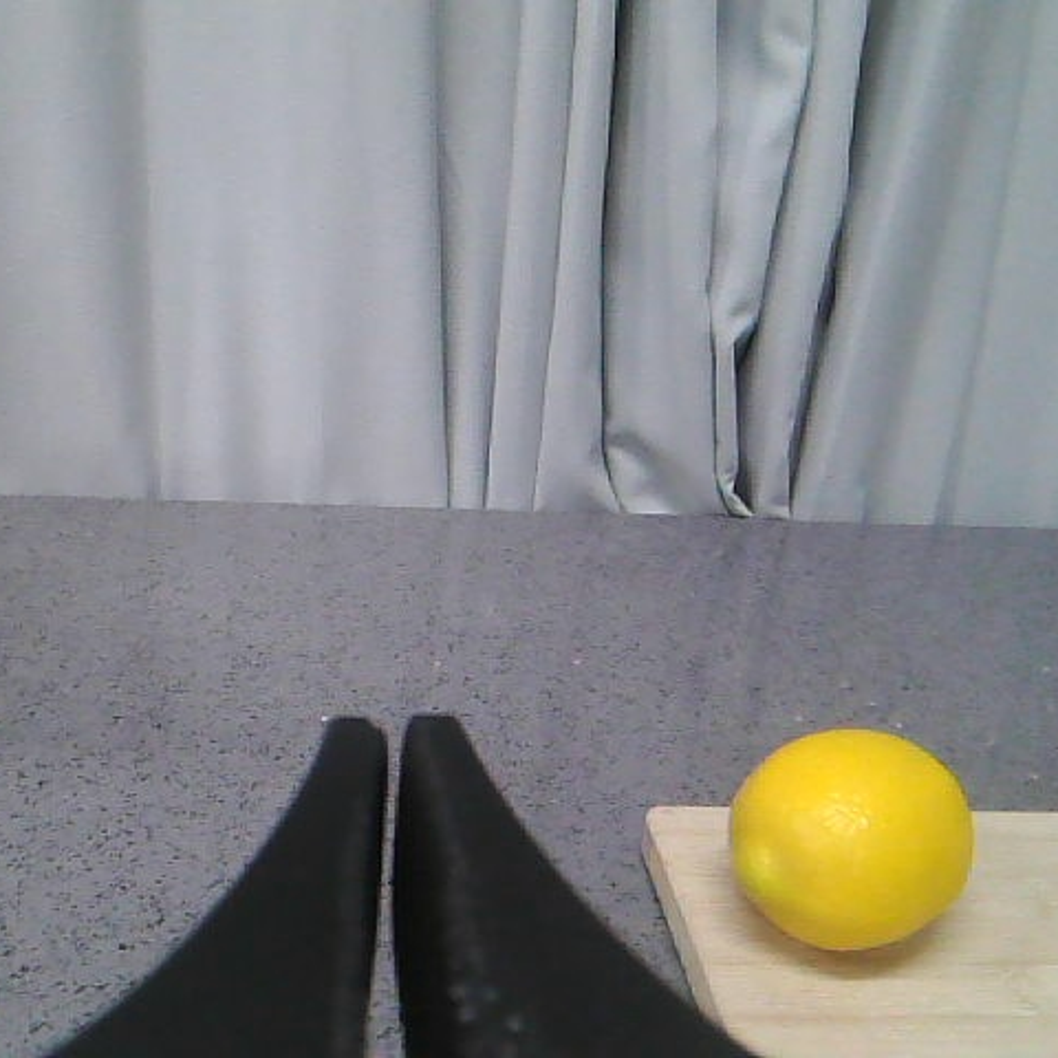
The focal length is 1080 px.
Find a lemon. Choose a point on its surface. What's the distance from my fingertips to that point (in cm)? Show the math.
Where the fingertips would meet: pixel (392, 793), depth ≈ 11.6 cm
Lemon: pixel (851, 821), depth ≈ 33.5 cm
Ahead = object depth - fingertip depth = 33.5 - 11.6 = 21.9 cm
Right of the fingertips ≈ 14.0 cm
Down from the fingertips ≈ 7.0 cm
Total distance = √(ahead² + right² + down²) = √(21.9² + 14.0² + 7.0²) = 26.9 cm
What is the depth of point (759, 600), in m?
0.63
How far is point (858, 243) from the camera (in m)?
0.67
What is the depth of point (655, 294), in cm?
67.5
